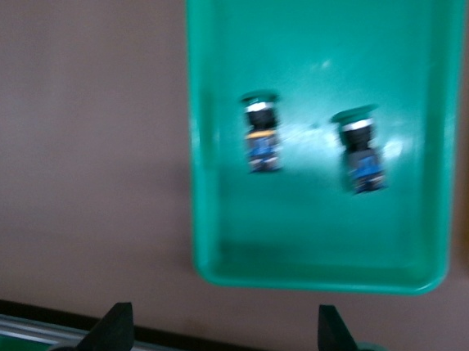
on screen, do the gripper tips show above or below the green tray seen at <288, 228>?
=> below
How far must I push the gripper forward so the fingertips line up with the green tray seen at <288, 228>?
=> ~182 mm
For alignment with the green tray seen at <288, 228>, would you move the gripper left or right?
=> right
